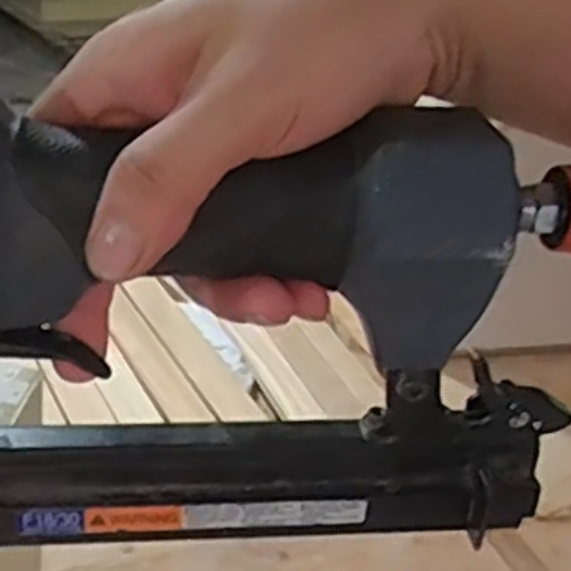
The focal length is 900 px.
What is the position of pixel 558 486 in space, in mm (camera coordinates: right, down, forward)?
(250, 185, 847)

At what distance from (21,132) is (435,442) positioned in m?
0.160

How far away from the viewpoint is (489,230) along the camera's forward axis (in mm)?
233

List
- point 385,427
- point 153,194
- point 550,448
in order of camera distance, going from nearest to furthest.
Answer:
point 153,194, point 385,427, point 550,448

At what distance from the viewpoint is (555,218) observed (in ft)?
0.826

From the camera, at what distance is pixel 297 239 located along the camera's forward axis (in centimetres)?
24.1

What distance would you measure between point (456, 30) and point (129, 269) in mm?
104

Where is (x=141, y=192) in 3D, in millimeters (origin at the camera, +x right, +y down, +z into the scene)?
(-34, -22, 210)

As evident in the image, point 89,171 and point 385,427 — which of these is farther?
point 385,427

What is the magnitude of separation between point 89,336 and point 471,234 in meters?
0.114

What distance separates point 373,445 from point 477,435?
34mm

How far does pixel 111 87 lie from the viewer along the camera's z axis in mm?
223

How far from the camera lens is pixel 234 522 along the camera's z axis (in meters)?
0.287

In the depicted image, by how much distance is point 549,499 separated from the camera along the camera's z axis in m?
0.840

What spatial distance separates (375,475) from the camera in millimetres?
296

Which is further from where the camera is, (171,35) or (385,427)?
(385,427)

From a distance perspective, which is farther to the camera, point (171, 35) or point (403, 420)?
point (403, 420)

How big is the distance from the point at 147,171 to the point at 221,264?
0.044 metres

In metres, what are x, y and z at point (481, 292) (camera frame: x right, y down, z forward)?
(0.052, 0.002, 0.242)

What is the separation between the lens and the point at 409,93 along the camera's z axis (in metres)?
0.247

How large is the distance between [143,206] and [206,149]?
2.0 centimetres

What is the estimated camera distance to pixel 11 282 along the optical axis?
0.230 metres

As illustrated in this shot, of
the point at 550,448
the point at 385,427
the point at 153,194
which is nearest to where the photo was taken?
the point at 153,194
